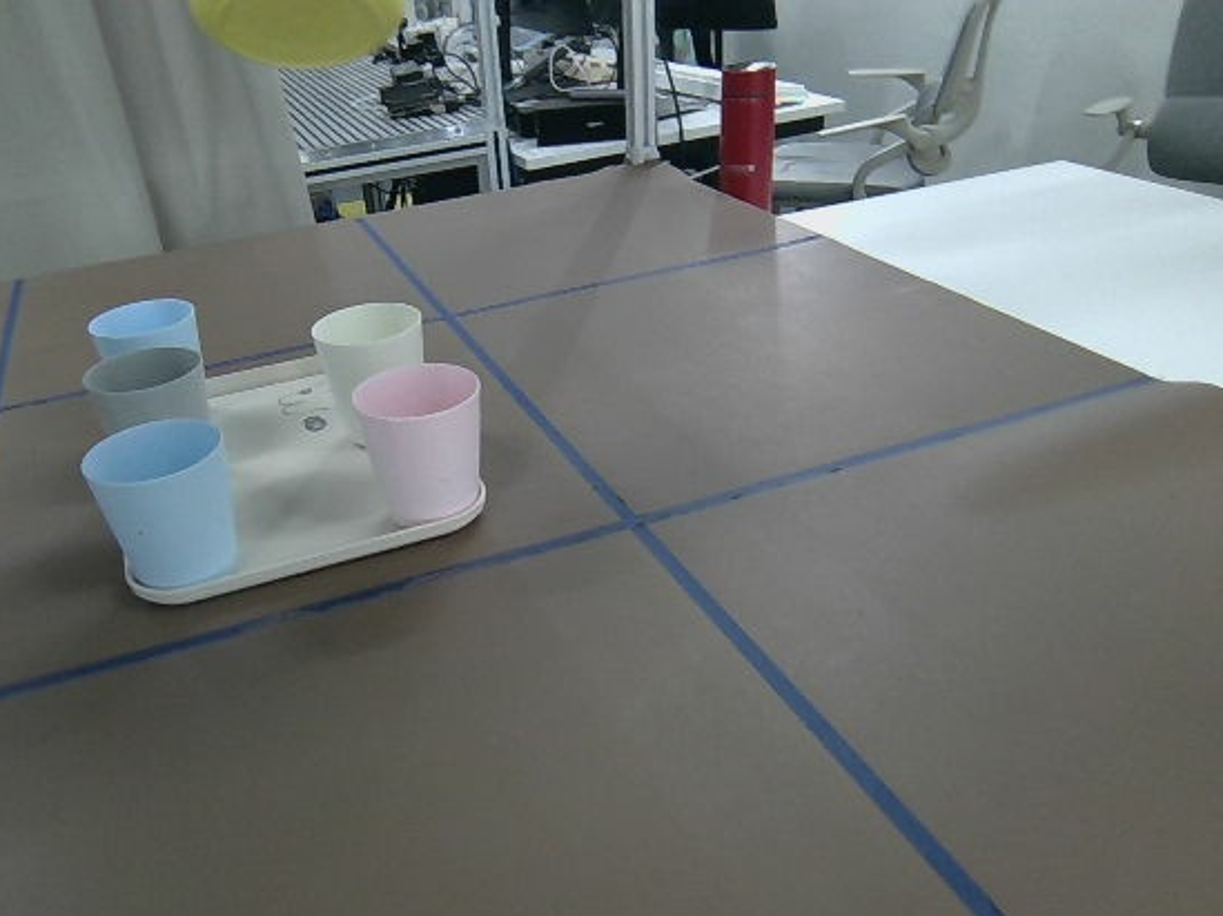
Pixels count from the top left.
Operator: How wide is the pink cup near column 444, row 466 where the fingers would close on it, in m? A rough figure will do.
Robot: 0.07 meters
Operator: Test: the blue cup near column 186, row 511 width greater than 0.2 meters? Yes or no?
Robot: no
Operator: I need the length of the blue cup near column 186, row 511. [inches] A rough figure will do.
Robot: 4 inches
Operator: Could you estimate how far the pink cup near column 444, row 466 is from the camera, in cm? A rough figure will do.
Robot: 60 centimeters
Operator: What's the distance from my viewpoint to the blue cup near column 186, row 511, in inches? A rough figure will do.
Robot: 22 inches
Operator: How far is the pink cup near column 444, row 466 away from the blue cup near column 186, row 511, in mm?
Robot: 147 millimeters
